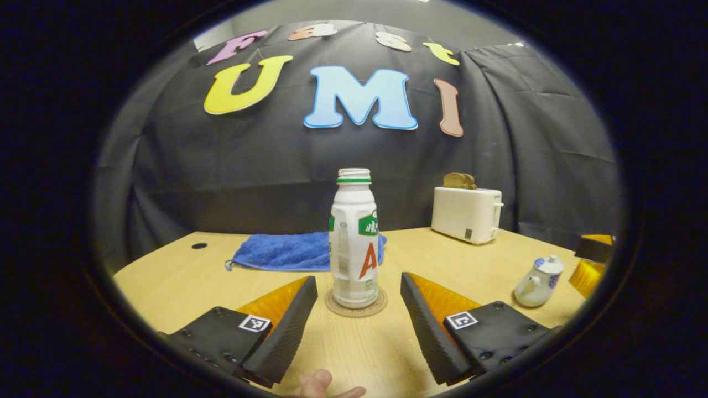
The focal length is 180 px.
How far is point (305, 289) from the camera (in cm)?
11.2
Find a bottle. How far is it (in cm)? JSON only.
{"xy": [352, 216], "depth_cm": 18.2}
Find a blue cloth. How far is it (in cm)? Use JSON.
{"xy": [271, 252], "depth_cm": 33.3}
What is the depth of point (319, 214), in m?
0.537
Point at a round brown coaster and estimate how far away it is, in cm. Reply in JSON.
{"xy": [360, 313], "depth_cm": 20.0}
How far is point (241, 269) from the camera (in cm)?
29.4
